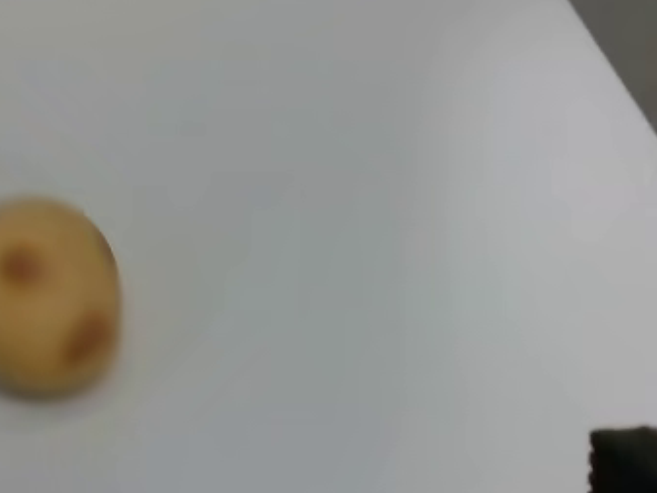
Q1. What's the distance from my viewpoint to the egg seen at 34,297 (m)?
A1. 0.38 m

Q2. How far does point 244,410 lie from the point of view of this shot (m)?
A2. 0.41 m

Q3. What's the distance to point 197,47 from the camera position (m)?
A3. 0.52 m

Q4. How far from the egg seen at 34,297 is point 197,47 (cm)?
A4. 18 cm

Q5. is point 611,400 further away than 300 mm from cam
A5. yes

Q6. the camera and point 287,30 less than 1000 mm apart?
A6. yes

